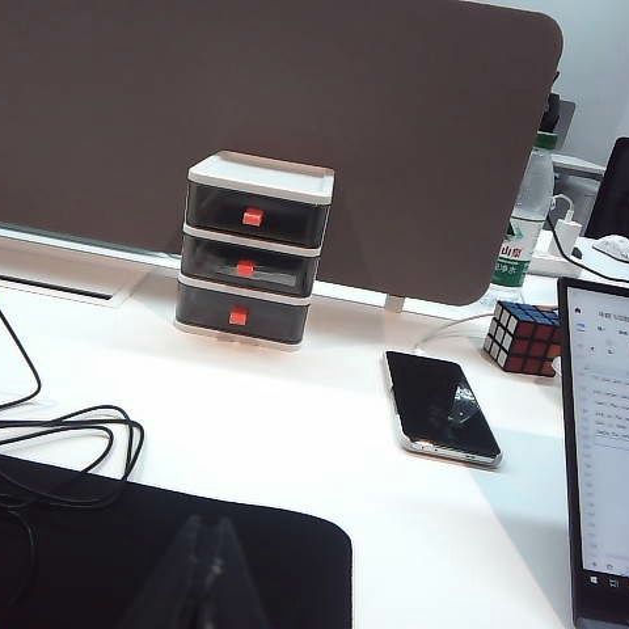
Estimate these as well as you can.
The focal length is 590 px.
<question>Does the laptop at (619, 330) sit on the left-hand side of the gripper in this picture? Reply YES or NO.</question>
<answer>NO</answer>
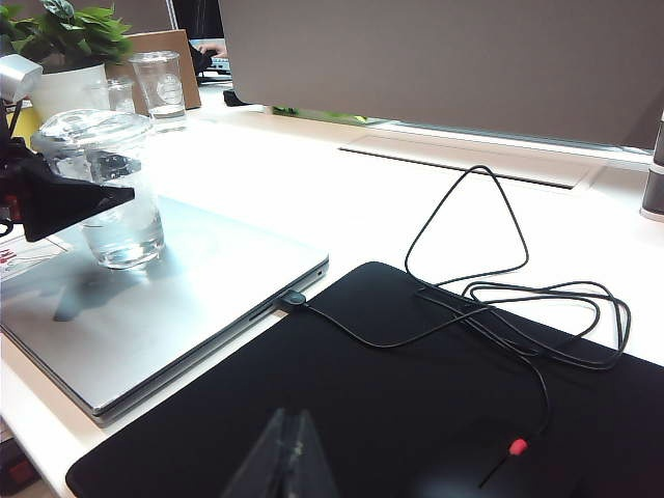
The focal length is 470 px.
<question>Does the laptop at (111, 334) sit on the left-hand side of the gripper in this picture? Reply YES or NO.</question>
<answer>YES</answer>
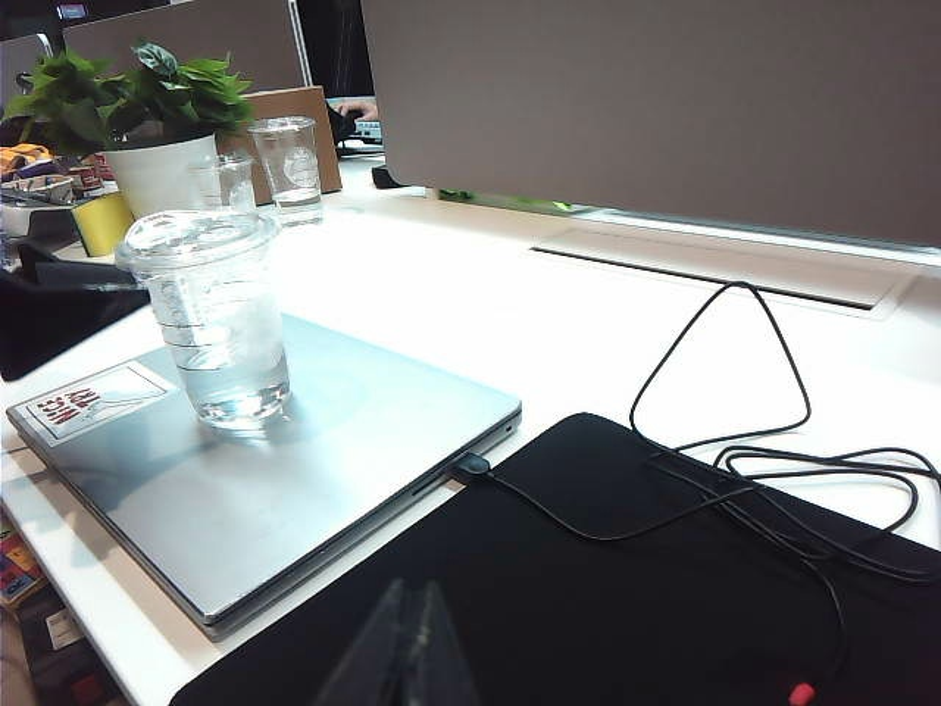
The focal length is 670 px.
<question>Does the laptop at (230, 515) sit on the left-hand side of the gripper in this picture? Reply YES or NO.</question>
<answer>YES</answer>
